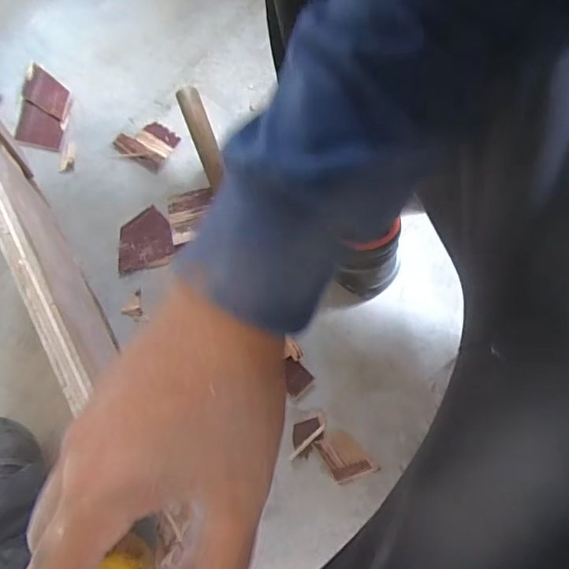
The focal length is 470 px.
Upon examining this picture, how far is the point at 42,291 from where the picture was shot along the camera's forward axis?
14.26 inches

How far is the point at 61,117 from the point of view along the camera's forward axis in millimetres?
730

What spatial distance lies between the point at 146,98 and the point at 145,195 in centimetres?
17.1

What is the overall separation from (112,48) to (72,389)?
0.653 meters

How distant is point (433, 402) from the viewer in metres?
0.633

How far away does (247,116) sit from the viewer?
742 mm

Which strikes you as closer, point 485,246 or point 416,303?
point 485,246

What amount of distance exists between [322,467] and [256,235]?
48.7cm

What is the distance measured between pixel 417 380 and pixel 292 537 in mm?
252

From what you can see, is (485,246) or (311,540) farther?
(311,540)

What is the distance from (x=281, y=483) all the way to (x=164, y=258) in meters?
0.335

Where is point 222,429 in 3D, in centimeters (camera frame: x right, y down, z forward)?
(-2.3, 5.4, 17.5)

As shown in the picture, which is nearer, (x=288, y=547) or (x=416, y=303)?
(x=288, y=547)

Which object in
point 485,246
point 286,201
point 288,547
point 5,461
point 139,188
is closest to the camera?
point 286,201

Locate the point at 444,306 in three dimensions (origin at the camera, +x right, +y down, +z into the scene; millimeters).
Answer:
(219, 31, 648)

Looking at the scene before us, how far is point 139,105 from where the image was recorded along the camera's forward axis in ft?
2.446

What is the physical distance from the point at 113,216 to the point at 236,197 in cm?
56.6

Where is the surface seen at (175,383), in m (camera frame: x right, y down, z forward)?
(-0.040, 0.036, 0.175)

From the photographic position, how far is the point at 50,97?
0.741 meters

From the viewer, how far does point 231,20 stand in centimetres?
80.6

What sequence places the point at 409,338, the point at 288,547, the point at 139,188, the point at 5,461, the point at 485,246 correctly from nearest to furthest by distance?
the point at 485,246 < the point at 5,461 < the point at 288,547 < the point at 409,338 < the point at 139,188

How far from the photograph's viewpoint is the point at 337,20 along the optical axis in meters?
0.177

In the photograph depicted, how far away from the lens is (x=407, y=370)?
633mm
